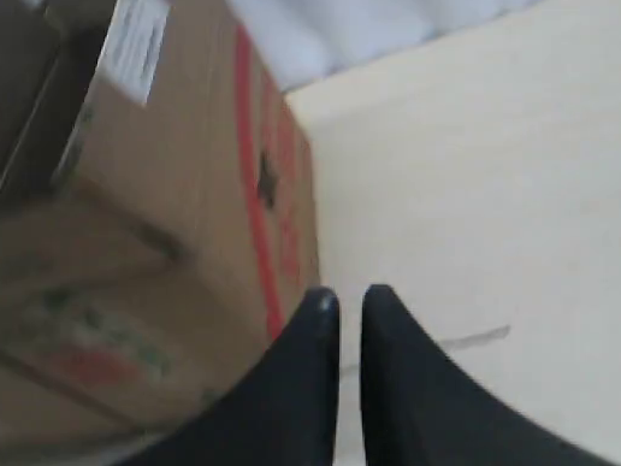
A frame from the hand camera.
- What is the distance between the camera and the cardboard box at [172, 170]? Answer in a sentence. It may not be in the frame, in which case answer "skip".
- From the lens, the cardboard box at [172, 170] is about 27.9 centimetres away.
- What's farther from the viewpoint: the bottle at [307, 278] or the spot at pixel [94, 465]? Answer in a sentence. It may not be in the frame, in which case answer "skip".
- skip
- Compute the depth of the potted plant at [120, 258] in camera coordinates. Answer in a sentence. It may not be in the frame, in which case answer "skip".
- skip
